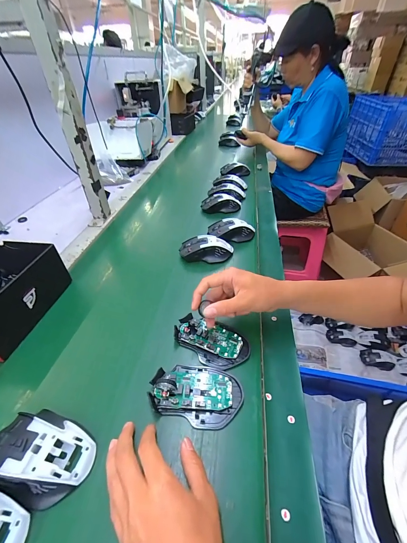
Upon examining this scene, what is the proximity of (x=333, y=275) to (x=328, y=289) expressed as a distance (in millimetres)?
1071

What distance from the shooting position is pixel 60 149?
0.762 m

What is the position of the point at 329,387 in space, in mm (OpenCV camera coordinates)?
(436, 402, 863)

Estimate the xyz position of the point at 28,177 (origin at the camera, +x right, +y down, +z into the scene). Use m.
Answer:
(-0.562, -0.304, 0.803)

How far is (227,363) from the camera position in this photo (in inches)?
14.05

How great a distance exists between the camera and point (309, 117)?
909 millimetres

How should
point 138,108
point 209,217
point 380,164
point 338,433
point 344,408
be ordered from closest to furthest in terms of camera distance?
point 338,433 → point 344,408 → point 209,217 → point 138,108 → point 380,164

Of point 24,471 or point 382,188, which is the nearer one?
point 24,471

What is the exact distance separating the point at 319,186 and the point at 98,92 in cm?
108.7

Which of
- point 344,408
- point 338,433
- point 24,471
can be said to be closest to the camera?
point 24,471

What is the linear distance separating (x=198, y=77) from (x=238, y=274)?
2303 mm

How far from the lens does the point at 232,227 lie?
1.919ft

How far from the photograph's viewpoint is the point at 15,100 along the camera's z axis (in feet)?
2.112

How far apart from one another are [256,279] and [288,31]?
0.899 metres

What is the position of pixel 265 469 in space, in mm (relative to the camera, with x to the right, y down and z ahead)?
(67, 214, 269)

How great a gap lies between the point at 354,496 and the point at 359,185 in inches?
82.90

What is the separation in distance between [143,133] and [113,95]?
1.260 feet

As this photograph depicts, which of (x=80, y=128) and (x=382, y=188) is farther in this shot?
(x=382, y=188)

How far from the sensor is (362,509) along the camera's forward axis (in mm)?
320

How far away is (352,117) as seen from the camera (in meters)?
2.027

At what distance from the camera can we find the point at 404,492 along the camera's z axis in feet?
0.977

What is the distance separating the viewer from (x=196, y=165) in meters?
1.430

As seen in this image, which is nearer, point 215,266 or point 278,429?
point 278,429
